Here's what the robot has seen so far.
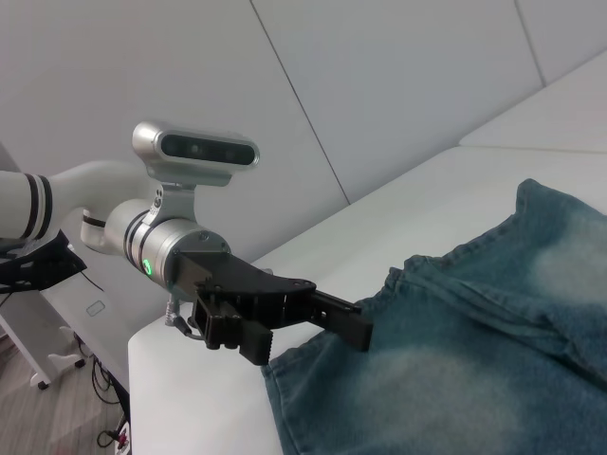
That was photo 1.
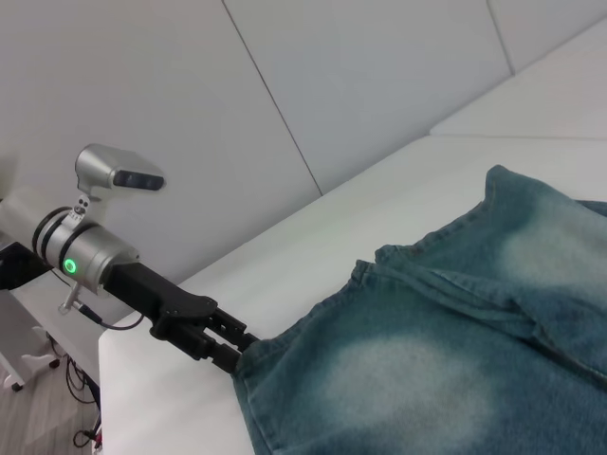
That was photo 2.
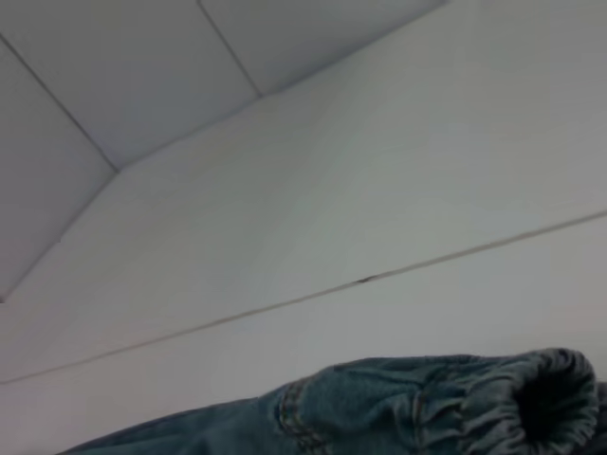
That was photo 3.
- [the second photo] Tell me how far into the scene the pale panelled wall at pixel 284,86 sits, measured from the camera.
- About 0.880 m.
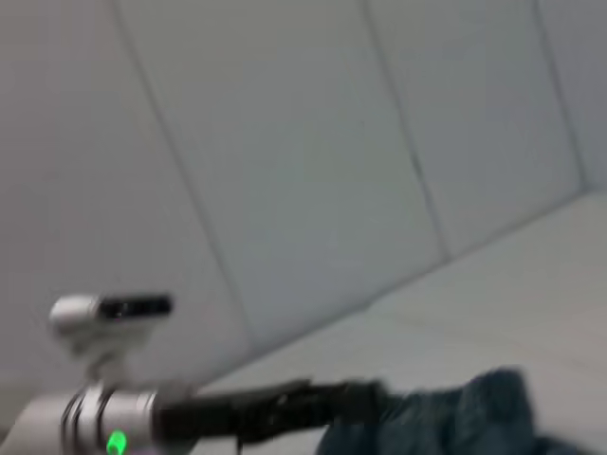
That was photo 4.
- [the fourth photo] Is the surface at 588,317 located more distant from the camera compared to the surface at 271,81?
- No.
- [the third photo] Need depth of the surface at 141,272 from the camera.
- About 0.708 m.
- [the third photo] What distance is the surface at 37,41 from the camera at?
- About 0.985 m.
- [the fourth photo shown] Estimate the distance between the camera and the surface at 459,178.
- About 1.043 m.
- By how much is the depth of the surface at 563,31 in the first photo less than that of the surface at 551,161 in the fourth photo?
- 0.149 m.
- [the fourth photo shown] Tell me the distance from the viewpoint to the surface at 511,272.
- About 0.905 m.
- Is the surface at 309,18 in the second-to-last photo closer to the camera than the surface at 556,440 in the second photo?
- No.
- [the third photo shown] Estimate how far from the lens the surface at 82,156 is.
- About 1.097 m.
